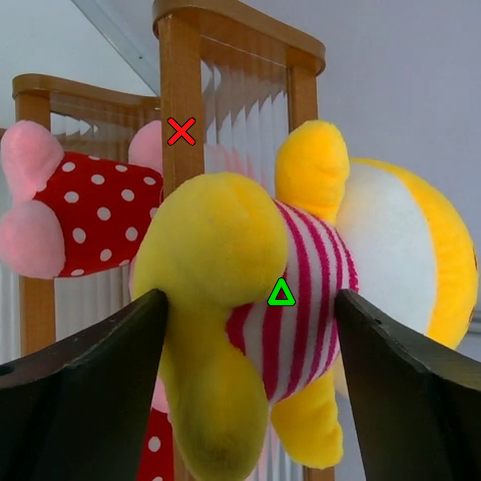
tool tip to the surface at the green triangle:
0.025 m
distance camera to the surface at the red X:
0.186 m
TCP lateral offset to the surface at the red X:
Left by 0.033 m
